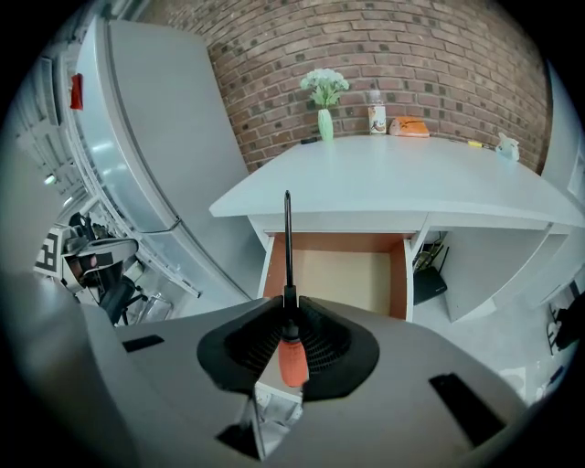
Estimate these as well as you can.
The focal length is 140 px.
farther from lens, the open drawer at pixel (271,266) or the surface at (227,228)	the surface at (227,228)
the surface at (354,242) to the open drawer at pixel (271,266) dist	19.4 cm
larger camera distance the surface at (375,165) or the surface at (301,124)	the surface at (301,124)
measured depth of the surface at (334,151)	32.7 cm
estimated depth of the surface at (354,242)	29.7 cm
